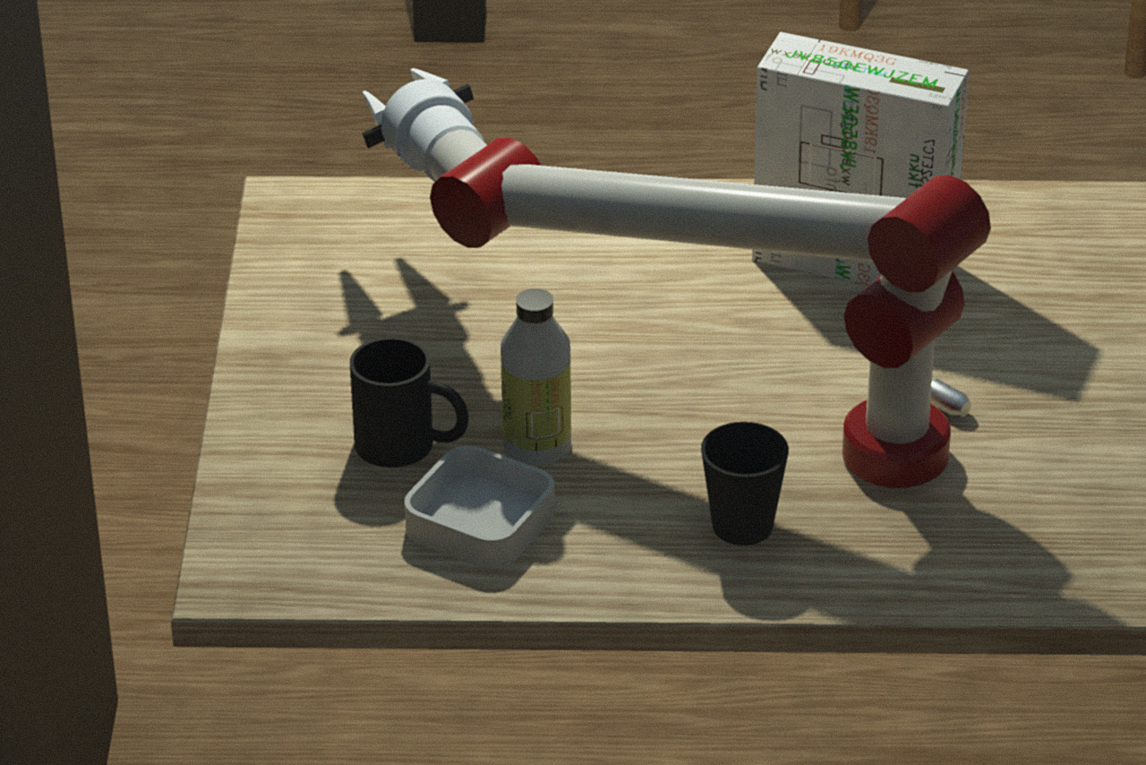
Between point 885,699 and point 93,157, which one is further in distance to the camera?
point 93,157

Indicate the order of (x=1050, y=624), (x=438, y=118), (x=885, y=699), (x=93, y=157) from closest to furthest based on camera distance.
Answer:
(x=1050, y=624), (x=438, y=118), (x=885, y=699), (x=93, y=157)

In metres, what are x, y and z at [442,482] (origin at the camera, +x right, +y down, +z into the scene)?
(-0.105, 0.081, 2.869)

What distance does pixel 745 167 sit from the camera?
441.6 cm

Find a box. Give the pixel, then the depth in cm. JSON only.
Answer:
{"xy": [853, 130], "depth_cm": 300.4}

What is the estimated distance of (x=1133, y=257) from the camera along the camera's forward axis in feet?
10.256

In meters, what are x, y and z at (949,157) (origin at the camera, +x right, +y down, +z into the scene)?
(0.318, -0.190, 3.001)

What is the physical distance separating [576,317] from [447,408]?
0.165 metres

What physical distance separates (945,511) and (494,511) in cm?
36.2

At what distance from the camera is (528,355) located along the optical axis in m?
2.839

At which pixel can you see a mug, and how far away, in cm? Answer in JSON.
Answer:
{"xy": [397, 403], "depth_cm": 286.1}

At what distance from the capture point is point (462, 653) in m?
3.707

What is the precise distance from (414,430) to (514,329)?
12.2 cm

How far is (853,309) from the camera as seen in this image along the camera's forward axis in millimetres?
2799

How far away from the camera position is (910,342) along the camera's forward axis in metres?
2.776

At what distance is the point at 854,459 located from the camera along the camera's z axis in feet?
9.435

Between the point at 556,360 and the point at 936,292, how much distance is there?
1.019 ft

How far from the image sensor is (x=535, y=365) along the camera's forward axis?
9.315ft

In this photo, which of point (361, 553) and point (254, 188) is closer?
point (361, 553)
